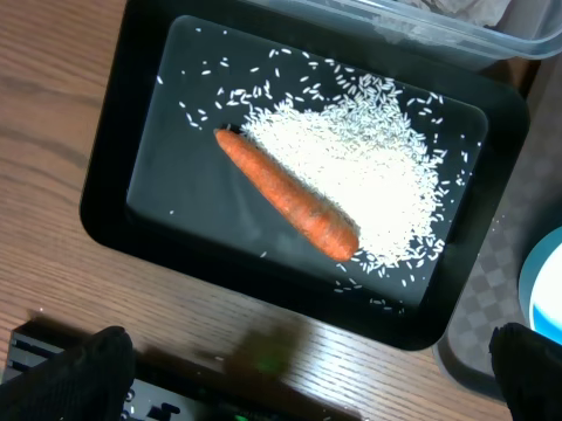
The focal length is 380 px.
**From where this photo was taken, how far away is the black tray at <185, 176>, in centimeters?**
Maybe 30.3cm.

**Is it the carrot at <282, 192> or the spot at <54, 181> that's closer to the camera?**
the carrot at <282, 192>

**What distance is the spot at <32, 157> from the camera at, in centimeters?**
32.4cm.

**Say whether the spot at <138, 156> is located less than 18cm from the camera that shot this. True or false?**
False.

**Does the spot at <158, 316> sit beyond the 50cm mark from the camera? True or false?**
False.

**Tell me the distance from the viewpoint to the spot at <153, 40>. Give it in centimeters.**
Depth: 28.4cm.

